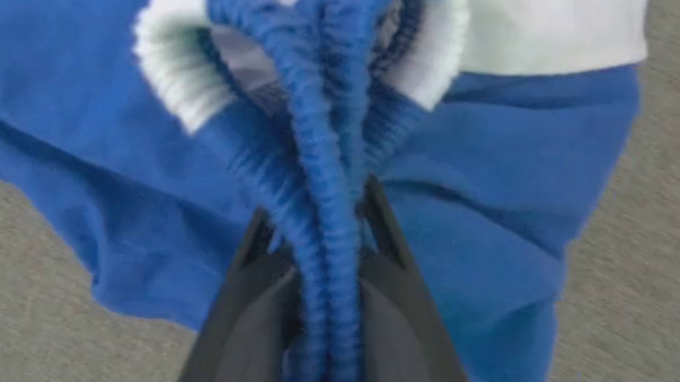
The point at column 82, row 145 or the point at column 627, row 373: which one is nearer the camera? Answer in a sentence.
Between the point at column 82, row 145 and the point at column 627, row 373, the one closer to the camera is the point at column 82, row 145.
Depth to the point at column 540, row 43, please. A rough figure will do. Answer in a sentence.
Relative to the camera, the point at column 540, row 43 sits at a depth of 15 cm.
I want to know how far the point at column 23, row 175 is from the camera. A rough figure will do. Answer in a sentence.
From where the picture was taken, the point at column 23, row 175 is about 16 cm away.
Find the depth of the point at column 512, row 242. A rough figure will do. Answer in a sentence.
The camera is separated from the point at column 512, row 242 by 16 cm.
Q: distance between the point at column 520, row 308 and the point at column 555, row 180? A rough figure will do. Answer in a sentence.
distance from the point at column 520, row 308 to the point at column 555, row 180 is roughly 4 cm
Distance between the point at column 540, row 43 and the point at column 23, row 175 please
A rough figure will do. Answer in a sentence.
The distance of the point at column 540, row 43 from the point at column 23, row 175 is about 15 cm.
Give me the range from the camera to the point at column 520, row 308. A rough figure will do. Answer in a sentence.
The camera depth at the point at column 520, row 308 is 16 cm.
